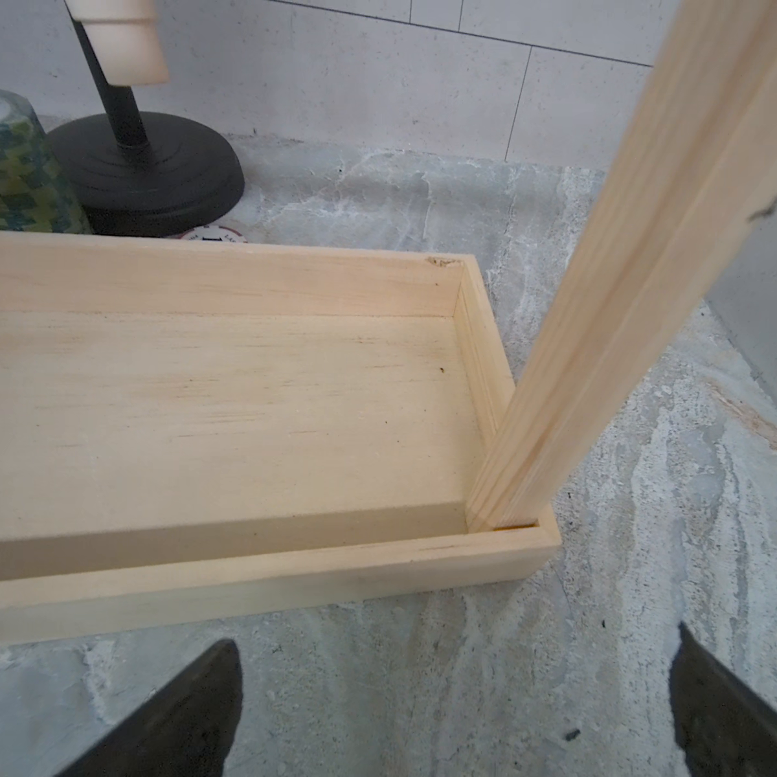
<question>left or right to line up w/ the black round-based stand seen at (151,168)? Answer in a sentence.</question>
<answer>The black round-based stand seen at (151,168) is positioned to the gripper's left.</answer>
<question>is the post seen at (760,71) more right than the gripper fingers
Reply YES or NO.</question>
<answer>YES</answer>
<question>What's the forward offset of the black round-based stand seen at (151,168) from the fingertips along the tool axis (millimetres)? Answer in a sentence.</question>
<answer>Along the gripper's pointing direction, the black round-based stand seen at (151,168) lies ahead of the fingertips by 234 mm.</answer>
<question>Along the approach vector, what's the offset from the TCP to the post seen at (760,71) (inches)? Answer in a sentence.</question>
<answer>Ignoring sideways offset, the post seen at (760,71) is ahead of the fingertips along the gripper's axis by 0.2 in.</answer>
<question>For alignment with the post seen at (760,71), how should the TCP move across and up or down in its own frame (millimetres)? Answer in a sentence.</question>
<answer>The in-plane displacement from the gripper axis to the post seen at (760,71) amounts to 39 mm to the right and 99 mm up.</answer>
